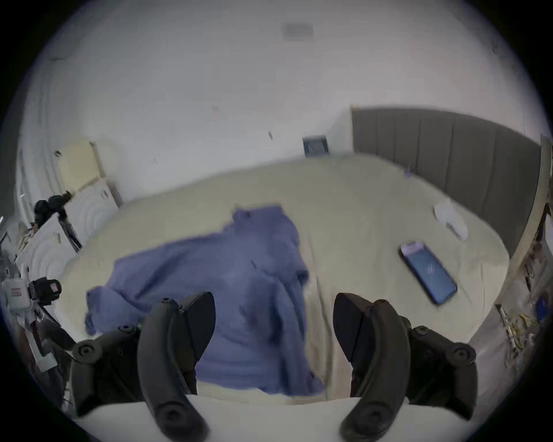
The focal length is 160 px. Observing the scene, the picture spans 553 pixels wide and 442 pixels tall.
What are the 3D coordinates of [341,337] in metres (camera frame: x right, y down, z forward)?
(0.043, 0.077, 0.085)

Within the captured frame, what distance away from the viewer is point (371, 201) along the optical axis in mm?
428

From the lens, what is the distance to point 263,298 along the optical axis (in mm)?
250

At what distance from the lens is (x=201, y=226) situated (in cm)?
50.3

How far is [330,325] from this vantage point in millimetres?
200

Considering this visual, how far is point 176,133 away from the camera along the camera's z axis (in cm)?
97.4

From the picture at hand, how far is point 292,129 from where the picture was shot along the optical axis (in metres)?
1.025

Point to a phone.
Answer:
[428, 272]

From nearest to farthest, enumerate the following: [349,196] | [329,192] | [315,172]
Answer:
1. [349,196]
2. [329,192]
3. [315,172]

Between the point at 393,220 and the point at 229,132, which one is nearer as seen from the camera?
the point at 393,220

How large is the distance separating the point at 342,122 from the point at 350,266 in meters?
1.124

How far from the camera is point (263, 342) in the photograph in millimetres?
185

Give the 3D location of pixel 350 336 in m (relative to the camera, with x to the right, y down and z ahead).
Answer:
(0.044, 0.068, 0.075)

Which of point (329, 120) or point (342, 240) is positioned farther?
point (329, 120)

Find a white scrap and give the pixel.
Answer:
(449, 222)

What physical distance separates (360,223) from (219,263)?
34.4 cm

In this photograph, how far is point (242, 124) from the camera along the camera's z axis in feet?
3.250

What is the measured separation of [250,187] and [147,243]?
1.623ft

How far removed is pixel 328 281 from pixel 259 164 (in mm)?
1049
